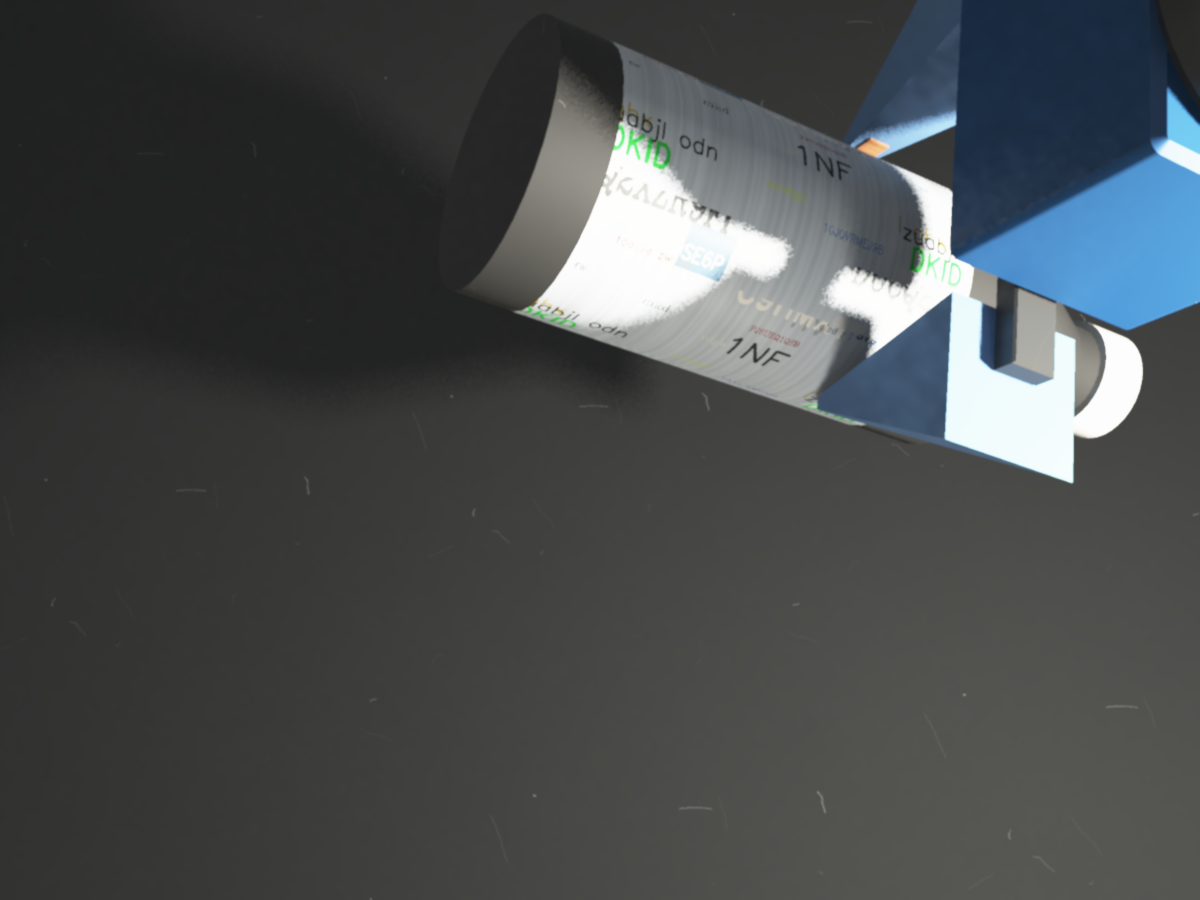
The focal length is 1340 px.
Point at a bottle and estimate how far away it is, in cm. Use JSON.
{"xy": [709, 229], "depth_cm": 28.9}
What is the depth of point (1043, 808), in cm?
54.8
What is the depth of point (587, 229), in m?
0.281
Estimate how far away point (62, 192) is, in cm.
66.2
